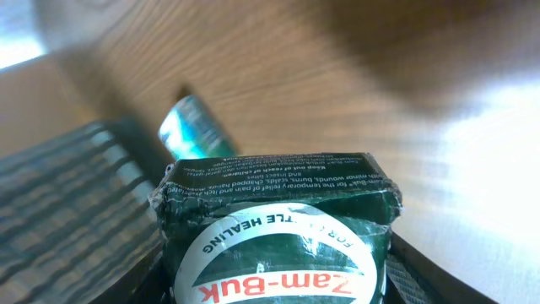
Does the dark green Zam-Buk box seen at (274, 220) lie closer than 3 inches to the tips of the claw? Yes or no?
Yes.
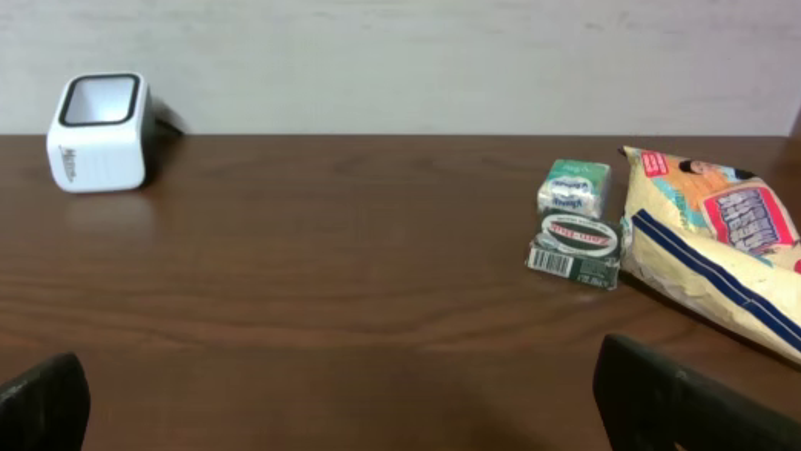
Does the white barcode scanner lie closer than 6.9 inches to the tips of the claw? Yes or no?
No.
